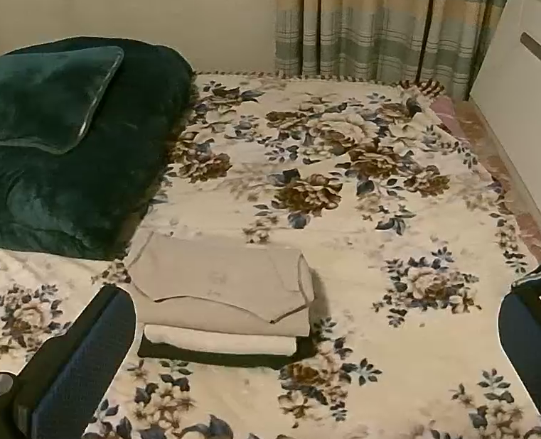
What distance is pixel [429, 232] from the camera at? 40.1 inches
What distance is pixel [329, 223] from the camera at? 41.7 inches
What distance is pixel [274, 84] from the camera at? 61.3 inches
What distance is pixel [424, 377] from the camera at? 30.1 inches
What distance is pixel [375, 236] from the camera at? 40.2 inches
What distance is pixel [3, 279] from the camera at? 36.9 inches
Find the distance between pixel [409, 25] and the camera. 61.2 inches
